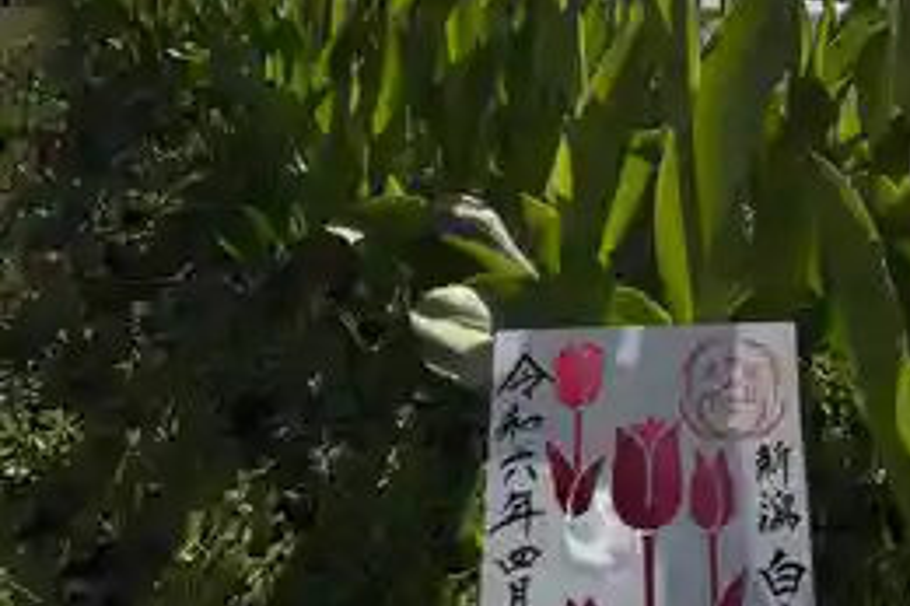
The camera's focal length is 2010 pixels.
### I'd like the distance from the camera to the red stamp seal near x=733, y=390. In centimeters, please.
about 68.7 centimeters

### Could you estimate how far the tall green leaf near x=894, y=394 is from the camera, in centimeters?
about 69.8 centimeters

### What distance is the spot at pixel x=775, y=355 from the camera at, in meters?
about 0.694 meters

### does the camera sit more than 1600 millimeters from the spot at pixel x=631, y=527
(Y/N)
N

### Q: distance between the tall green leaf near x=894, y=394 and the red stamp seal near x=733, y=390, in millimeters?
about 58 millimeters

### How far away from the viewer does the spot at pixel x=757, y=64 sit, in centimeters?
about 86.0 centimeters

